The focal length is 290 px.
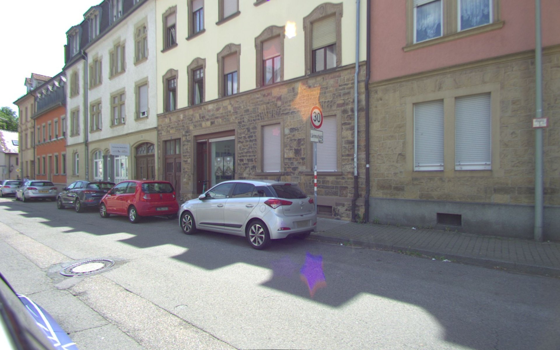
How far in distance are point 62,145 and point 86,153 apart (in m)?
6.54

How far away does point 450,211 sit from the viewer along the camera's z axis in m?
7.35

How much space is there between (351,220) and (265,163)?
13.5 ft

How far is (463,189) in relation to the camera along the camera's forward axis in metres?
7.23

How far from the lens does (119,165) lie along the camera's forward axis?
65.9 feet

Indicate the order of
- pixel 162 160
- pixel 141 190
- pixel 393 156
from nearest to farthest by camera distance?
1. pixel 393 156
2. pixel 141 190
3. pixel 162 160

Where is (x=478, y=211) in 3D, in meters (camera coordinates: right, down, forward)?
(4.86, 0.86, 6.98)

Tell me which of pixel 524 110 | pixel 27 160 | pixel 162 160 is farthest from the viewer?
pixel 27 160

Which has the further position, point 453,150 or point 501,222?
point 453,150

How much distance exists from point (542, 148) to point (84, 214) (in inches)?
624

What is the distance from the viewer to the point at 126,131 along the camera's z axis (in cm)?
1879

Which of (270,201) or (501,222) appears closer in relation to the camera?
(270,201)

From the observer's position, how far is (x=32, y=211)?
1427 centimetres

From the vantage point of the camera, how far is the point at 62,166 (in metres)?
27.4

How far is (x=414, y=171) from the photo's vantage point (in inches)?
313

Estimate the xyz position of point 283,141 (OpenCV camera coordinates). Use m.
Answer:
(0.30, -1.15, 10.72)

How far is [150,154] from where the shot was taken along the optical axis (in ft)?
56.8

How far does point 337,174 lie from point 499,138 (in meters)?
4.18

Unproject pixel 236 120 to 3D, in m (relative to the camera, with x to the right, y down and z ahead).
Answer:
(-1.65, -2.17, 12.28)

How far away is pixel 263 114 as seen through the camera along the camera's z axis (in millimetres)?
11337

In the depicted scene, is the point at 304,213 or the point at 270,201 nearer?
the point at 270,201

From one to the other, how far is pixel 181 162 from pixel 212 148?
2.08m

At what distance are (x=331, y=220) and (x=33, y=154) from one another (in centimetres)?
3956
